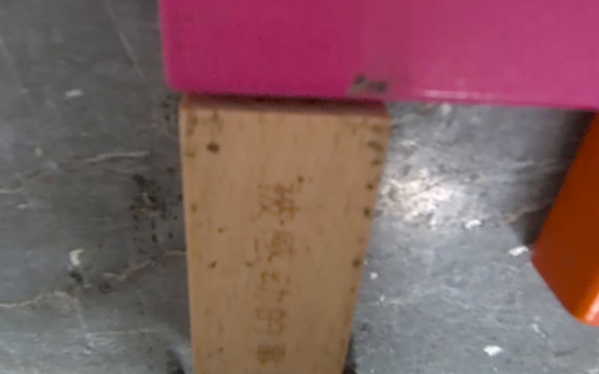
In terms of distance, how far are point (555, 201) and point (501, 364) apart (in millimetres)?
40

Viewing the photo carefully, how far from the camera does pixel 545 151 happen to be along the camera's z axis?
0.071 metres

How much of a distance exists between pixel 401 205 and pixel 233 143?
35mm

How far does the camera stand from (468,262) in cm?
8.2

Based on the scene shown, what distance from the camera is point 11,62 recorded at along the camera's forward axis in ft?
0.184

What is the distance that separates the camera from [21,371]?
8.9 centimetres

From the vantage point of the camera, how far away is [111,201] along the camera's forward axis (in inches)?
2.73

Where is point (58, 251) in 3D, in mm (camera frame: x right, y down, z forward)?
(-44, 11, 74)

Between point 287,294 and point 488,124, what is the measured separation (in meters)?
0.038

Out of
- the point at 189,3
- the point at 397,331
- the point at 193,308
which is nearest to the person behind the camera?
the point at 189,3

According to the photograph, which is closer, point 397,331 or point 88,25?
point 88,25

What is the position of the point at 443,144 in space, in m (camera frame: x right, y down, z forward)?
(0.022, -0.006, 0.069)

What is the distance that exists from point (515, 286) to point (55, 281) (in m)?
0.086

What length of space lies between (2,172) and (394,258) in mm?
68

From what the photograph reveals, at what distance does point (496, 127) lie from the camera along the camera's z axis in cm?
6.8

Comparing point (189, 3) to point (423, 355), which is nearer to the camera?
point (189, 3)

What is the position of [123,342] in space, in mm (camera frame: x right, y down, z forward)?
(-37, 30, 87)

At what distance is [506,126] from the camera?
2.69 inches

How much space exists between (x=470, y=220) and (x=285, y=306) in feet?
0.116

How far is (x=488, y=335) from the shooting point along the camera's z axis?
93 millimetres

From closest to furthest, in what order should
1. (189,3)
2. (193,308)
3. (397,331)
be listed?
(189,3) → (193,308) → (397,331)

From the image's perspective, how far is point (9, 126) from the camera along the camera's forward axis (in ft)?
0.200
